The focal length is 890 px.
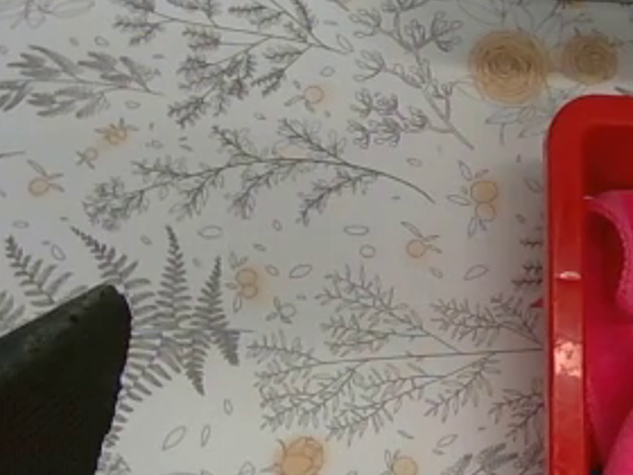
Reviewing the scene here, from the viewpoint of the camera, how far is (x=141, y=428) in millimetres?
395

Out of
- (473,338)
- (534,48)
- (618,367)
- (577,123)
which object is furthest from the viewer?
(534,48)

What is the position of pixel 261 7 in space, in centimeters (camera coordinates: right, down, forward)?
(-2.7, -11.4, 43.9)

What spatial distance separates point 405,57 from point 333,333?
0.139 meters

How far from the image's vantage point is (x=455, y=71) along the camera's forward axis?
0.428 metres

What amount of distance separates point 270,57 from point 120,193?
0.096m

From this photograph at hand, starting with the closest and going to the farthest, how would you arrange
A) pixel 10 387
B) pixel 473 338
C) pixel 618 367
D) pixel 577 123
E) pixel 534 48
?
pixel 10 387
pixel 577 123
pixel 618 367
pixel 473 338
pixel 534 48

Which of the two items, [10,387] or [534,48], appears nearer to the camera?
[10,387]

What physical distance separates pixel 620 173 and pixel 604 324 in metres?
0.066

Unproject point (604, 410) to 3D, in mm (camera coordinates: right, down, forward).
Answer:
(121, 72, 367)

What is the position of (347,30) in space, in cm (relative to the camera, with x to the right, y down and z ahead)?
(1.5, -10.2, 43.5)

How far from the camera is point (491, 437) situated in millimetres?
389

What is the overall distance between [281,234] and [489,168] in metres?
0.103

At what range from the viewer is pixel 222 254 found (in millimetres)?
412

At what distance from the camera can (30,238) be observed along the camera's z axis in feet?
1.365

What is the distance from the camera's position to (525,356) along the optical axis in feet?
1.300

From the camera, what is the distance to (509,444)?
38.8 cm

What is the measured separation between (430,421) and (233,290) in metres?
0.105

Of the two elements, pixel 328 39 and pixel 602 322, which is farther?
pixel 328 39

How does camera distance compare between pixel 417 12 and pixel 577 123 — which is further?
pixel 417 12

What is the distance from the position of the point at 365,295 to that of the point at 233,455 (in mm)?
90

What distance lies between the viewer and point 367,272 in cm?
40.7

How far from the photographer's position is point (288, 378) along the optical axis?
1.306ft
